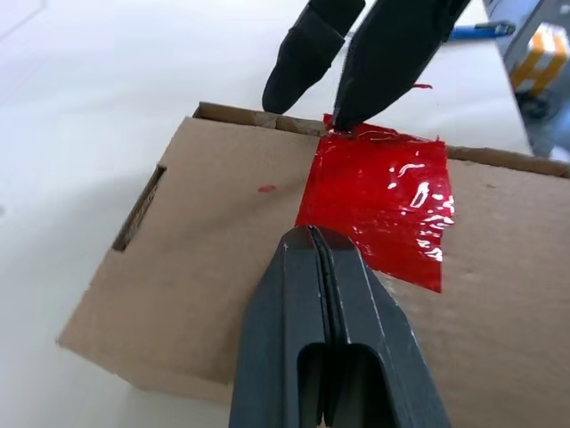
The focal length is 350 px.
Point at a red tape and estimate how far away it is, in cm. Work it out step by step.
Position in the image: (378, 189)
Opposite edges: (308, 179), (451, 220)
Size in the image = √((451 − 308)² + (220 − 179)²) = 149 px
Physical size ≈ 4.6 cm
Depth = focal length × physical size ÷ size in the image = 350 × 4.6 ÷ 149 = 10.8 cm
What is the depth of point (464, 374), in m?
0.082
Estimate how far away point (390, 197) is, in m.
0.113
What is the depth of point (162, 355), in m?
0.083
